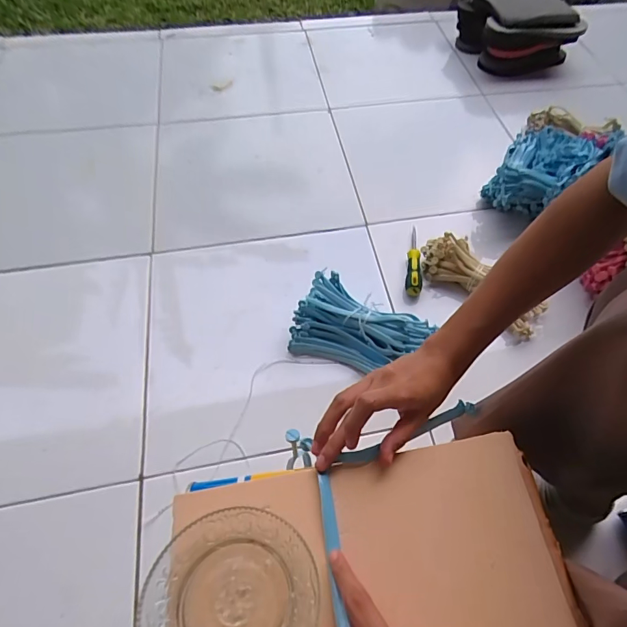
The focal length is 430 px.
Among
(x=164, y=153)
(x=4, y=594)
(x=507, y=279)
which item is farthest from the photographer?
(x=164, y=153)

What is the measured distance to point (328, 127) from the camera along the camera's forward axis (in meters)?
1.01

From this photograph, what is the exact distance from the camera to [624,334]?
25.7cm

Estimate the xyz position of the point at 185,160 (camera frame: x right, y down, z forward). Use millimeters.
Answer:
(-318, -386, 1135)

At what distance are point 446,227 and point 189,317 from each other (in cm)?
50.3

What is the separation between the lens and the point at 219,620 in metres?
0.29

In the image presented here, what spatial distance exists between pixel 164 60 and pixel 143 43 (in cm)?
5.9

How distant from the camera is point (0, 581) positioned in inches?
21.23

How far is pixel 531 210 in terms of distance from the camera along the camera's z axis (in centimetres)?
77.4

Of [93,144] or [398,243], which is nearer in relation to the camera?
[398,243]

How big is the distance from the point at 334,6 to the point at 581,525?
2.03 meters

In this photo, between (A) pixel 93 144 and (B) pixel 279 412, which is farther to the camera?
(A) pixel 93 144

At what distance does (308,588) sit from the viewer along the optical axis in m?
0.29

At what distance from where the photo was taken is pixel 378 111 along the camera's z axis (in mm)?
1007

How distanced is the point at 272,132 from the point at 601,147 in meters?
0.69

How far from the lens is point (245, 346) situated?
2.234 ft

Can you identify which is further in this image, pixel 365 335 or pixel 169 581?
pixel 365 335

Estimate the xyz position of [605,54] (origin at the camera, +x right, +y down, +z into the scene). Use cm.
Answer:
(76.9, -68.1, 108.1)

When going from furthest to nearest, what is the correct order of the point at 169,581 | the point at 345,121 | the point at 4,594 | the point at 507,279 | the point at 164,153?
the point at 164,153 > the point at 345,121 > the point at 4,594 > the point at 507,279 > the point at 169,581

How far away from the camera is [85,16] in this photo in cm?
170.2

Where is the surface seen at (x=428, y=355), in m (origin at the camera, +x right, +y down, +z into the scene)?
(0.108, 0.039, 0.393)

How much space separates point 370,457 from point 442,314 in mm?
490

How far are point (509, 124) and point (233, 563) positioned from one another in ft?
4.03
